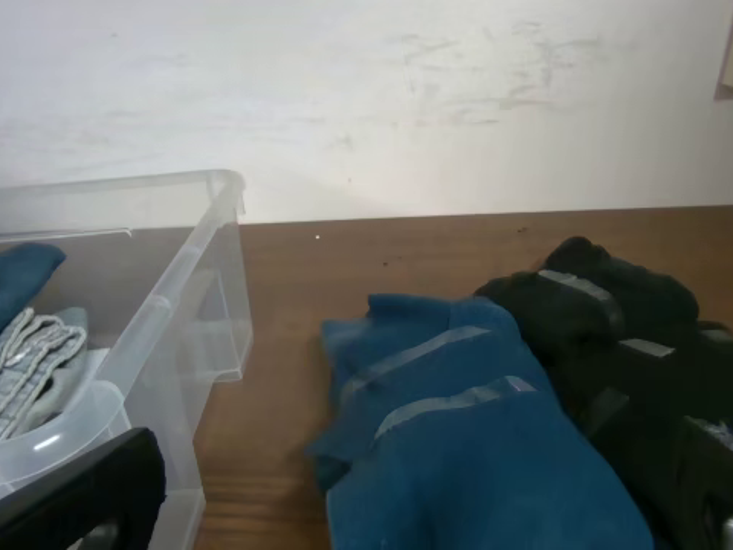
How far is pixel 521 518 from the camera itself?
7.04 inches

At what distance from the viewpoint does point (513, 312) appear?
1.136ft

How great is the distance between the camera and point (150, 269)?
41.1 cm

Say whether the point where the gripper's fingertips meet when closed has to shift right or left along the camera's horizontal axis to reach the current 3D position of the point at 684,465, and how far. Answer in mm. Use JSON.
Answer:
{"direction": "right", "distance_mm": 49}

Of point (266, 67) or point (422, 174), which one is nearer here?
point (266, 67)

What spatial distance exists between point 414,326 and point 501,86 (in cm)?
35.1

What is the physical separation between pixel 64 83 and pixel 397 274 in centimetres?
44.3

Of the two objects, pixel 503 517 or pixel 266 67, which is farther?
pixel 266 67

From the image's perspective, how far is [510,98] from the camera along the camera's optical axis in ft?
1.783

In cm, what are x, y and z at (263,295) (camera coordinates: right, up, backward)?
(-9.9, -2.0, -49.0)

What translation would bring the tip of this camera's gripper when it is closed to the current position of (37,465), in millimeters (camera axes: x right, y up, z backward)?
(-107, -24, -63)

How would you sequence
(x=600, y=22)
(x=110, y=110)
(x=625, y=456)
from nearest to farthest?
1. (x=625, y=456)
2. (x=600, y=22)
3. (x=110, y=110)

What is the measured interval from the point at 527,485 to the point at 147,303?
6.92 inches

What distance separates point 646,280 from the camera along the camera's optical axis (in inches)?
13.93

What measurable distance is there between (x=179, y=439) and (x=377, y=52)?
1.431 feet

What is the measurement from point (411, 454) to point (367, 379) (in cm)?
8.0

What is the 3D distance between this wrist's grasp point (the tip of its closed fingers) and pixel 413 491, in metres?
0.113

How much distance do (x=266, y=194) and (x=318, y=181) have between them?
0.069 m

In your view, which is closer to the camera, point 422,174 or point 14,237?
point 14,237

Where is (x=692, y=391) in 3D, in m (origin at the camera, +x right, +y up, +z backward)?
(0.176, -0.063, -0.255)

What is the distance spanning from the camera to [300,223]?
0.633m

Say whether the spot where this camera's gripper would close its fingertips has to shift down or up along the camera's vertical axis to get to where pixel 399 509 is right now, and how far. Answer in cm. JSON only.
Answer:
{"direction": "down", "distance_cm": 5.7}

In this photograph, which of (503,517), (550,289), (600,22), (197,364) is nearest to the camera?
(503,517)

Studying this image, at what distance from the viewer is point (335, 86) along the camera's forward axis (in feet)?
1.825

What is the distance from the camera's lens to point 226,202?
13.37 inches

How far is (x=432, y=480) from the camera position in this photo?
19.6 centimetres

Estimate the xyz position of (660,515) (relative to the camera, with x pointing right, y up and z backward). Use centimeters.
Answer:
(12.6, -10.3, -20.3)
